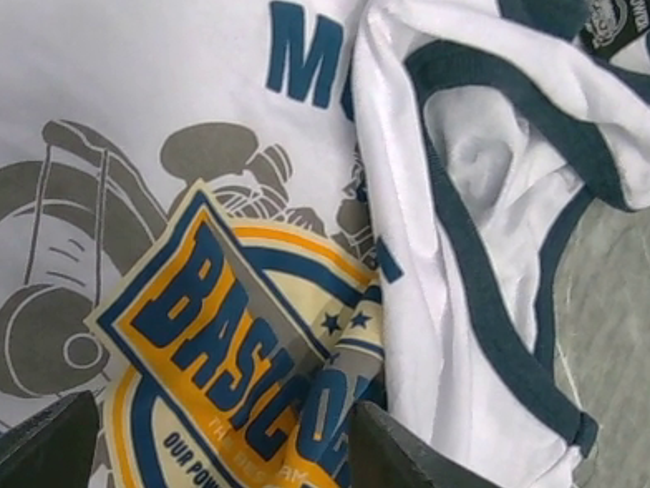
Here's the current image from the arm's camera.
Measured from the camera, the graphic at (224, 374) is 21 cm away.
